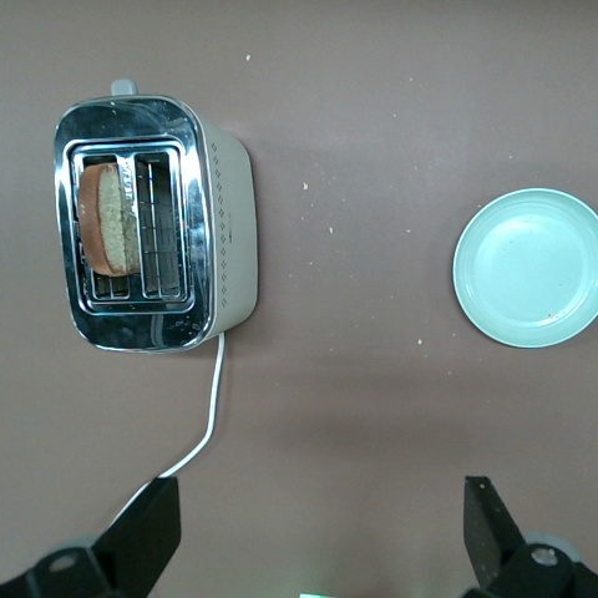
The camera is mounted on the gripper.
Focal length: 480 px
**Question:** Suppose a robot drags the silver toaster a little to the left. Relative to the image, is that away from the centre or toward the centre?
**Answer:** away from the centre

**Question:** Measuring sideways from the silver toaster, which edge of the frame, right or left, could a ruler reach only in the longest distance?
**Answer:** right

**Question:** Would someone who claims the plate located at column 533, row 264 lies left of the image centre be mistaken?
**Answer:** yes

